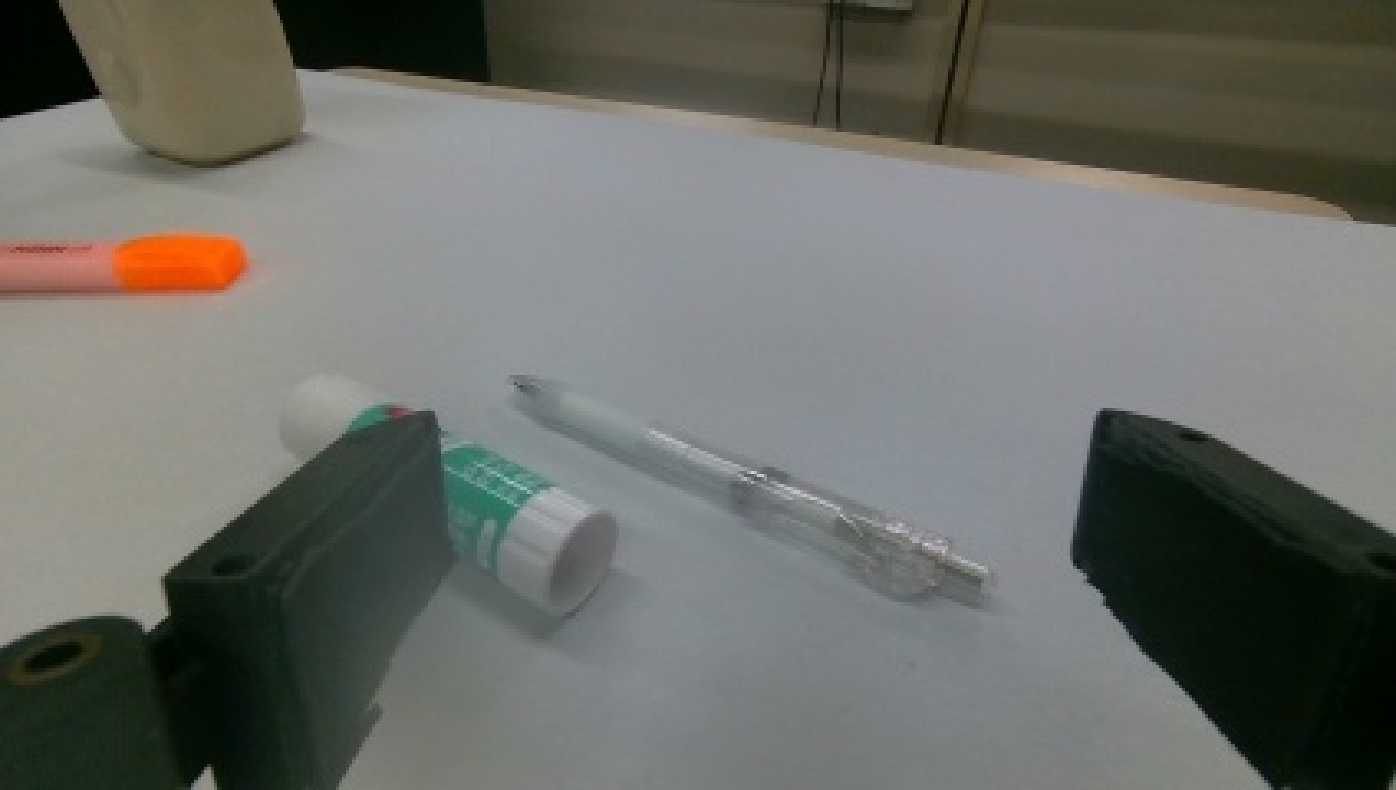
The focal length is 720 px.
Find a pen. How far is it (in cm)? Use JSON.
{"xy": [900, 554], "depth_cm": 16.8}
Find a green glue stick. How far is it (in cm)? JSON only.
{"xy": [525, 531], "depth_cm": 15.0}
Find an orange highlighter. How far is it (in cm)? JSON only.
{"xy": [186, 261], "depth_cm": 27.9}
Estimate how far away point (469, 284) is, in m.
0.285
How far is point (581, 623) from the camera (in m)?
0.159
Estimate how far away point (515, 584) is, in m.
0.153
